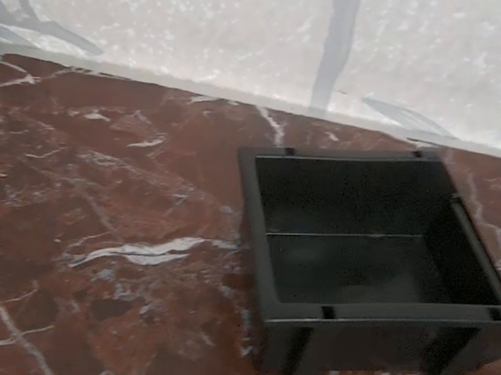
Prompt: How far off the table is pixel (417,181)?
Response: 0.058 m.

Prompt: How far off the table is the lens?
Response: 0.303 m.

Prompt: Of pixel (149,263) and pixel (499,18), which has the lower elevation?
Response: Pixel (149,263).

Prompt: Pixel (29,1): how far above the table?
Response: 0.038 m.

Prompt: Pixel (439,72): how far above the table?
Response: 0.046 m.

